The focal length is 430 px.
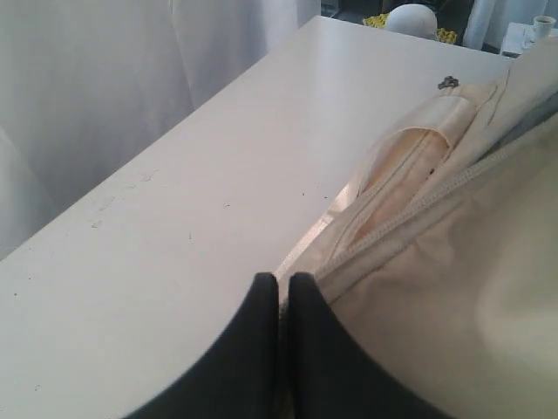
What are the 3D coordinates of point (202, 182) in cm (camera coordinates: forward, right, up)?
(43.1, -7.6, 0.7)

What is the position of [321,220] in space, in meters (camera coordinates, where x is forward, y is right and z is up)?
(0.383, 0.039, -0.027)

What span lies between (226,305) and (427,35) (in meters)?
1.450

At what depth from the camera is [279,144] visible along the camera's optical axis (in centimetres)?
46.9

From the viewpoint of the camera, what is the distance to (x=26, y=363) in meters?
0.306

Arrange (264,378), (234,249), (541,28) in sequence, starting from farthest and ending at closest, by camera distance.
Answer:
(541,28)
(234,249)
(264,378)

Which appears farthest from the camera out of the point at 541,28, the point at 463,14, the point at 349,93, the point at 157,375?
the point at 463,14

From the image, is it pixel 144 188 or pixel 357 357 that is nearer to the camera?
pixel 357 357

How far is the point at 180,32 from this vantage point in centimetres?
52.8

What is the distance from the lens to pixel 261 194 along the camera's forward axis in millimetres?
414

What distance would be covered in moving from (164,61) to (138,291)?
0.969ft

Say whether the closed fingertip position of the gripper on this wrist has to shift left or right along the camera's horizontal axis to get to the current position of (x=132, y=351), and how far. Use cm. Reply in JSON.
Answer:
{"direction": "left", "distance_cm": 10.5}

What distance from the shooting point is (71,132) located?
1.451 ft

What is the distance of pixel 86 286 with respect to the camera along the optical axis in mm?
350

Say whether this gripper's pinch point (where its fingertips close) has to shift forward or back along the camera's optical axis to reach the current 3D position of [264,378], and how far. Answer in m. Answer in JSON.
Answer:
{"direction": "back", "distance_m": 0.049}

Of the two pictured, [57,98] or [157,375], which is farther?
[57,98]

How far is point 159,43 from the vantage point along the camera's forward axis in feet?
1.654

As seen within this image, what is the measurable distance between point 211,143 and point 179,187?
0.074m

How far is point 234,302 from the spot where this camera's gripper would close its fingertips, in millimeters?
220

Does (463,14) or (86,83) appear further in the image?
(463,14)

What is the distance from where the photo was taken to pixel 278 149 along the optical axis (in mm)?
463

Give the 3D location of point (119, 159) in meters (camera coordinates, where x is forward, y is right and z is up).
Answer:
(0.510, -0.188, 0.036)

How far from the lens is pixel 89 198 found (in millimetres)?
426

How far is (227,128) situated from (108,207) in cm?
16.0

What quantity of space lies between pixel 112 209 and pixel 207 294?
142 millimetres

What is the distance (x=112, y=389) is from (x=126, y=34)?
34.8 centimetres

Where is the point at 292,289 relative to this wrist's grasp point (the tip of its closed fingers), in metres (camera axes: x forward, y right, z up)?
(-0.015, 0.002, 0.008)
